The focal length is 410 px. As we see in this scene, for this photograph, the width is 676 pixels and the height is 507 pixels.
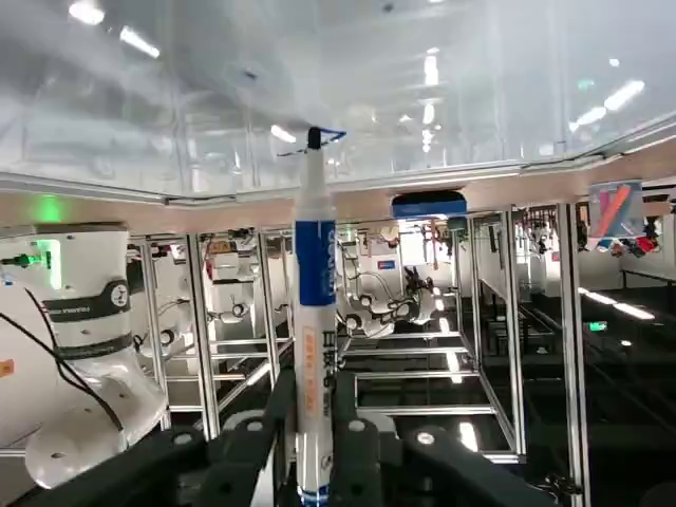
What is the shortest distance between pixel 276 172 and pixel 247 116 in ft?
0.358

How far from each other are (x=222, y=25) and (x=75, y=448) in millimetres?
703

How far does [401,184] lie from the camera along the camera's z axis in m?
0.295

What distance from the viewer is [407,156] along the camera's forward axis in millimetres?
214

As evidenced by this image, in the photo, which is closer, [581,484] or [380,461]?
[380,461]

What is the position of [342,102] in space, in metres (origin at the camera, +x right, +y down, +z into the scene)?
(0.001, -0.044, 0.116)

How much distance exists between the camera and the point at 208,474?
0.269 ft

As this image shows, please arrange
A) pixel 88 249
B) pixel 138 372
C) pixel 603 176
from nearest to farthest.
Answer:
1. pixel 603 176
2. pixel 88 249
3. pixel 138 372

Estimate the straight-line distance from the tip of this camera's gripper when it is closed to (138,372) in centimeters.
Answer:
68.8

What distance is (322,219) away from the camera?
0.129 meters

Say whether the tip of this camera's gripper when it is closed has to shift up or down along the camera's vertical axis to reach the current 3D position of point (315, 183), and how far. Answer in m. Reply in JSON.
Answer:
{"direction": "up", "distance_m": 0.075}

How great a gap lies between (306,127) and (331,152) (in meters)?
0.045

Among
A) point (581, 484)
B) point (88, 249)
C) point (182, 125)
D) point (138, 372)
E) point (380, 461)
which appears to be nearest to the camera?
point (380, 461)

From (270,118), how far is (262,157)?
0.197 feet

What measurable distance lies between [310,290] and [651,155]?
397mm

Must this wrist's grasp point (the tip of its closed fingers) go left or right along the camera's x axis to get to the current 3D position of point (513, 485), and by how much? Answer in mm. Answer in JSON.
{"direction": "right", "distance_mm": 45}

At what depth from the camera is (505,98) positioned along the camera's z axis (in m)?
0.124

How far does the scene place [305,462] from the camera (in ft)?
0.464

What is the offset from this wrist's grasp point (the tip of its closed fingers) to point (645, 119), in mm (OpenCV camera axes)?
(134, -108, 11)

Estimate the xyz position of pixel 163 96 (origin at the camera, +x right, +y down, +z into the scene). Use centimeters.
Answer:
(-4.4, -4.0, 10.1)

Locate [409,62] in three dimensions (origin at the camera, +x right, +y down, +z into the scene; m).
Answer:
(0.016, -0.044, 0.091)

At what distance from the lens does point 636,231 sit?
69.8cm

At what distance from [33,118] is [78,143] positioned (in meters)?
0.027

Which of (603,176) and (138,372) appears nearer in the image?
(603,176)

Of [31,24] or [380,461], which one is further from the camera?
[380,461]

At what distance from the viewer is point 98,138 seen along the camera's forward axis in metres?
0.131

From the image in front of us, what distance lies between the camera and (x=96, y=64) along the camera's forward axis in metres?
0.081
